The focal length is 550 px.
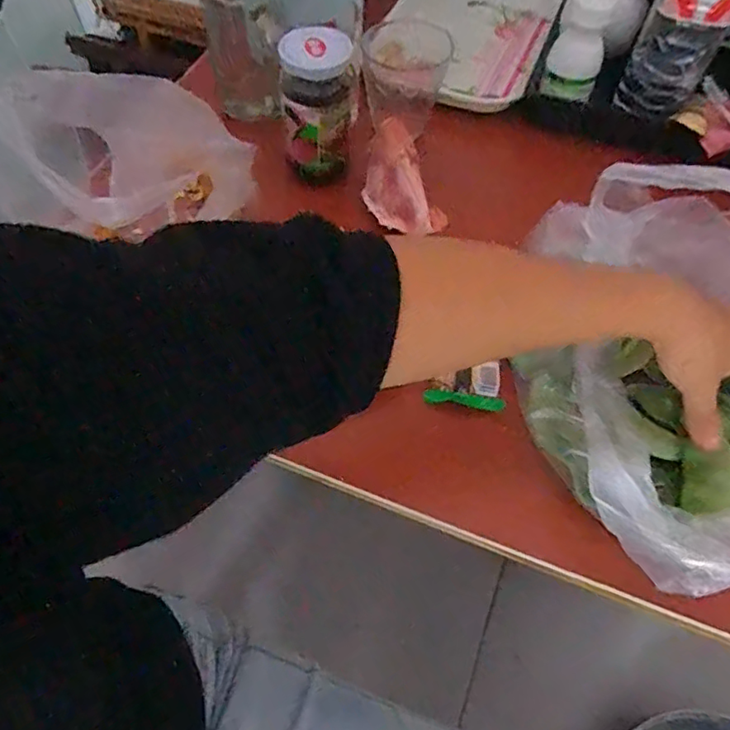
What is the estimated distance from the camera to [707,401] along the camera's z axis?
36.3 centimetres

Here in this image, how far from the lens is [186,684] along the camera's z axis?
0.36 m

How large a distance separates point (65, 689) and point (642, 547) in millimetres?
352

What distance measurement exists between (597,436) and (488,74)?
18.14 inches

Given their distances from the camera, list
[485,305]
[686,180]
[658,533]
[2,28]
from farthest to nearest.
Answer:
[2,28] > [686,180] > [658,533] > [485,305]

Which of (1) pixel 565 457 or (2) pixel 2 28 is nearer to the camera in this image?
(1) pixel 565 457

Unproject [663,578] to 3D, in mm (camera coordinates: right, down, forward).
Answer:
(167, 120, 312)

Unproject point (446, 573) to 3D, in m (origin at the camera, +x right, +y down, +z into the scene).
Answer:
(0.119, 0.308, 0.798)

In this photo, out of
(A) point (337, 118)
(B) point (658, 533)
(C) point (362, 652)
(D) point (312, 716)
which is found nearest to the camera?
(B) point (658, 533)

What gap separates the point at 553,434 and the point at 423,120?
352 millimetres

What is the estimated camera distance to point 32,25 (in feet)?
3.46

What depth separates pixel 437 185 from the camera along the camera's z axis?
0.60 meters

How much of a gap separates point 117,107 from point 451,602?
0.72 meters

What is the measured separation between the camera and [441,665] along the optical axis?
0.75m

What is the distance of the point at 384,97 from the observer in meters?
0.53

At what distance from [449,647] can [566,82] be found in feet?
2.30

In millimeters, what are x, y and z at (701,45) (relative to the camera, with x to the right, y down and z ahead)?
(293, -277, 513)

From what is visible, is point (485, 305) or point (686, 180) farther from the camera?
point (686, 180)

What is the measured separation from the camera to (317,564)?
2.695 ft

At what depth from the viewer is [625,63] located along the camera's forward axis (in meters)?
0.54

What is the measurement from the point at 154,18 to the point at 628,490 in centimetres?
94.7

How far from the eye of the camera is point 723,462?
1.192ft
